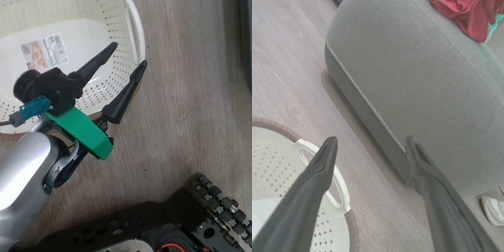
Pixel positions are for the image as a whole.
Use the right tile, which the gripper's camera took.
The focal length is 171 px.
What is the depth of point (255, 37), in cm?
48.3
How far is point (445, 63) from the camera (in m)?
0.349
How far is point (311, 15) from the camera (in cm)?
73.7
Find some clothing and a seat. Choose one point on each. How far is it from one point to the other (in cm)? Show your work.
Clothing: pixel (469, 13), depth ≈ 33.6 cm
Seat: pixel (433, 87), depth ≈ 36.5 cm
Offset in the image plane ≈ 15.8 cm
Depth offset = 36.5 − 33.6 = 2.9 cm
Straight-line distance = √(offset in the image plane² + depth offset²) = √(15.8² + 2.9²) = 16.1 cm
